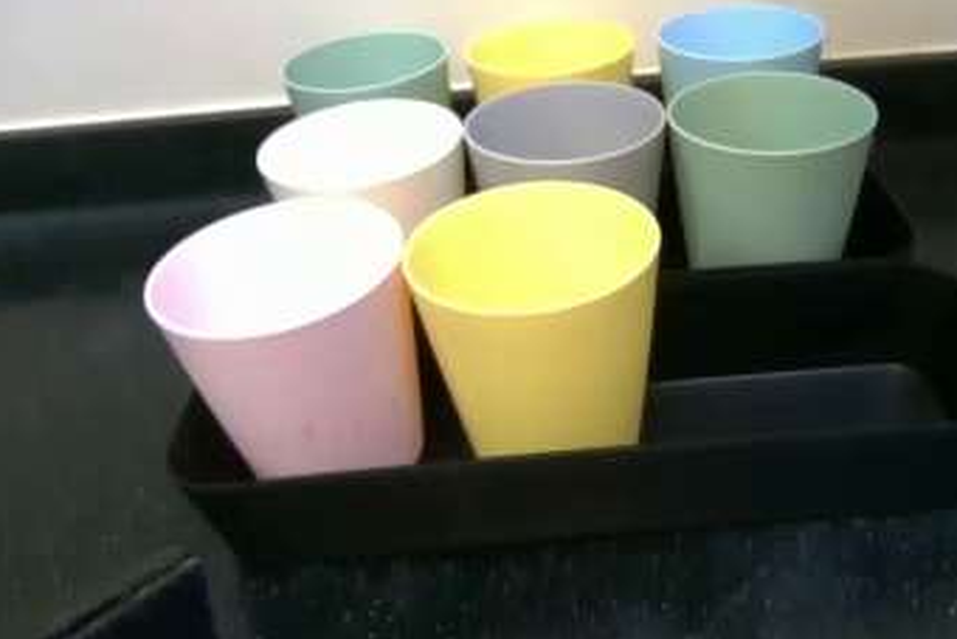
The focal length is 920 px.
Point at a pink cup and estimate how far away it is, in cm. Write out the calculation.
Location: (274, 296)
Opposite edges: (266, 205), (296, 474)
Size in the image = sqrt((296 - 266)^2 + (474 - 205)^2) = 271 px
Real size ≈ 8.8 cm
Distance from the camera = focal length * real size / size in the image = 920 * 8.8 / 271 = 29.9 cm
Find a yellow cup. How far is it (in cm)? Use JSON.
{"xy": [533, 257], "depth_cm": 30.2}
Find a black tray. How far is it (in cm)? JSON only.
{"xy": [837, 392], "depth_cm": 33.3}
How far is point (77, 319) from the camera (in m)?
0.42
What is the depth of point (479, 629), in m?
0.27
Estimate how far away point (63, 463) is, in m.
0.34
